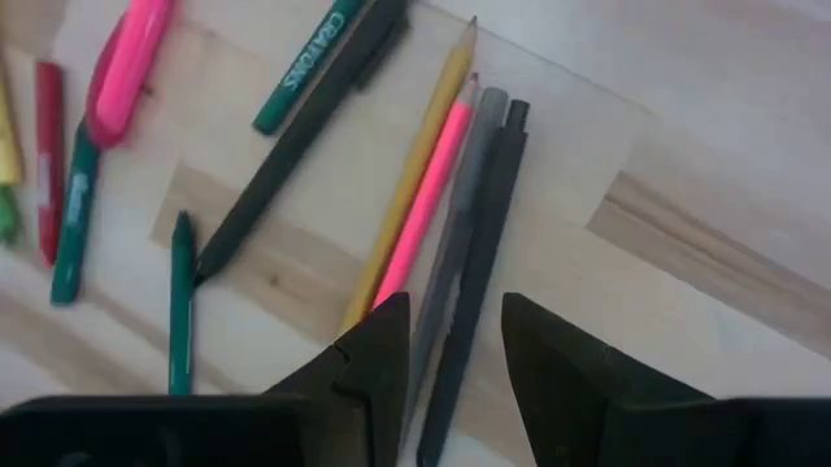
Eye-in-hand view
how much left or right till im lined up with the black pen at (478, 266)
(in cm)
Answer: Right 1.1 centimeters.
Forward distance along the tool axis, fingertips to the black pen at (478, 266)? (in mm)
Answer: 41 millimeters.
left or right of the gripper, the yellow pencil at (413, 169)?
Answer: Left.
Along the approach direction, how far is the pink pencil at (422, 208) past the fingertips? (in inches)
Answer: 2.0 inches.
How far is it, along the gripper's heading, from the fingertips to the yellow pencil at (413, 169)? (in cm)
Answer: 5.6 centimeters.
